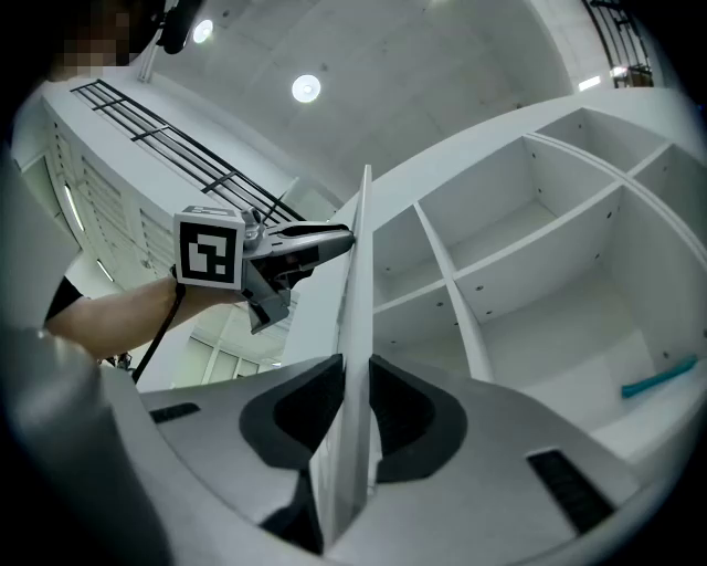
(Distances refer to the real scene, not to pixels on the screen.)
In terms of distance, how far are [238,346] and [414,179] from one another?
6.083m

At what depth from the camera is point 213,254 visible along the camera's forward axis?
11.9cm

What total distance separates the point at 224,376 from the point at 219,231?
7.083 meters

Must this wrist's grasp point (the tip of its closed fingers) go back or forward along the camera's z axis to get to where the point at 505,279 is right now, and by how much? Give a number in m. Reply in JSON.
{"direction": "forward", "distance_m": 0.143}

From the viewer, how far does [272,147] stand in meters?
2.870

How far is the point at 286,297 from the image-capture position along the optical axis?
8.14 inches

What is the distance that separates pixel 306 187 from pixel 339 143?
1.515 m

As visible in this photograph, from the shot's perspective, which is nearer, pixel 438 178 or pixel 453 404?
pixel 453 404

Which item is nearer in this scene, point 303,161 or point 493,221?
point 493,221

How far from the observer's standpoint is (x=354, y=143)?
3.632 m

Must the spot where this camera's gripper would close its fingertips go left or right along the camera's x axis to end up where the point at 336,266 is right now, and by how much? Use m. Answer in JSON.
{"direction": "left", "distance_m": 0.155}

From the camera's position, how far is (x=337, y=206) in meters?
3.871

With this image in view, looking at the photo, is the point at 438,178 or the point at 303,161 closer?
the point at 438,178

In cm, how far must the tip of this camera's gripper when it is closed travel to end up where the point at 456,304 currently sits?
21.5

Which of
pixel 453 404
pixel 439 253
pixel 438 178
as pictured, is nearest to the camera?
pixel 453 404

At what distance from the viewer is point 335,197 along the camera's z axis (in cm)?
368.7

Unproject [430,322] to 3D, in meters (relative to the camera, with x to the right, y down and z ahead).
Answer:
(0.181, 0.109, 0.383)

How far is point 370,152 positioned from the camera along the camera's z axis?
3.817m

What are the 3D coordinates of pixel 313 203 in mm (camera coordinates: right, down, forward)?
(-1091, -1871, 3976)

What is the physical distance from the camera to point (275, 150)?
292.7 cm

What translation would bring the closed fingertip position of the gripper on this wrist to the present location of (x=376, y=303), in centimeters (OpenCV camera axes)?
(7.8, 3.9, 48.3)

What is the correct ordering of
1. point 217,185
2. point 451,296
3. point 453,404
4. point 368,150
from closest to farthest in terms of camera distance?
point 453,404 → point 451,296 → point 217,185 → point 368,150

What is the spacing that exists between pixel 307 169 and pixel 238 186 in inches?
72.01

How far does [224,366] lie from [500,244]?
7.260 metres

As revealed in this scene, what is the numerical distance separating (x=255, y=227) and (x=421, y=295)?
0.953ft

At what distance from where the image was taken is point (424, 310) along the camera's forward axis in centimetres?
34.4

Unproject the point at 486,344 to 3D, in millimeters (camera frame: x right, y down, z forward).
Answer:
(332, 170, 346)
